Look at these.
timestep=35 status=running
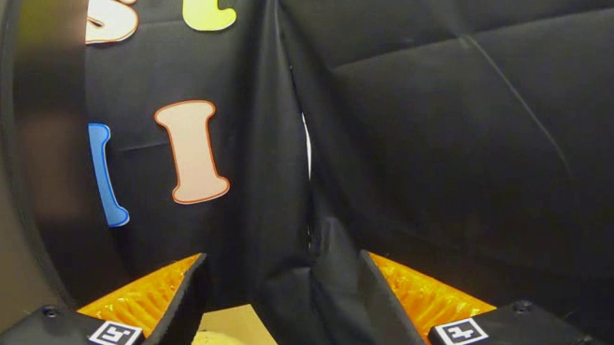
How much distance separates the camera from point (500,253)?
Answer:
38.5 centimeters
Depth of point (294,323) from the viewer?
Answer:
94.2 centimeters
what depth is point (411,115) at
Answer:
48.0 centimeters
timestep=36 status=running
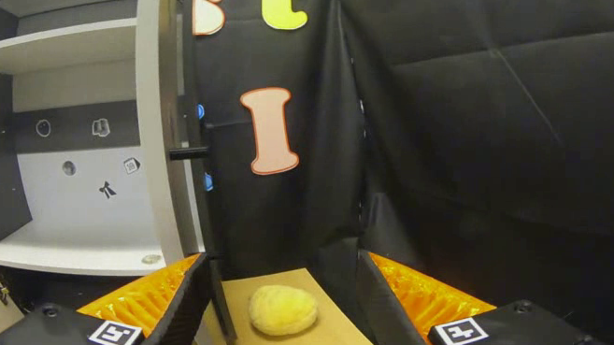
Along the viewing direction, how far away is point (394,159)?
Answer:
89.4 centimeters
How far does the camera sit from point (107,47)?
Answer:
36.7 centimeters
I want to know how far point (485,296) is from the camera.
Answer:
61.1 centimeters
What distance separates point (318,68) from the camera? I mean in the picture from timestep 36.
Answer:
101.7 centimeters
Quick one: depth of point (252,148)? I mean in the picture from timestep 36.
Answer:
94.3 centimeters
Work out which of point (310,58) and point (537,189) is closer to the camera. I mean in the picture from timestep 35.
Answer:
point (537,189)
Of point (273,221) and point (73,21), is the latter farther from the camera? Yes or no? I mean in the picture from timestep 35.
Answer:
no
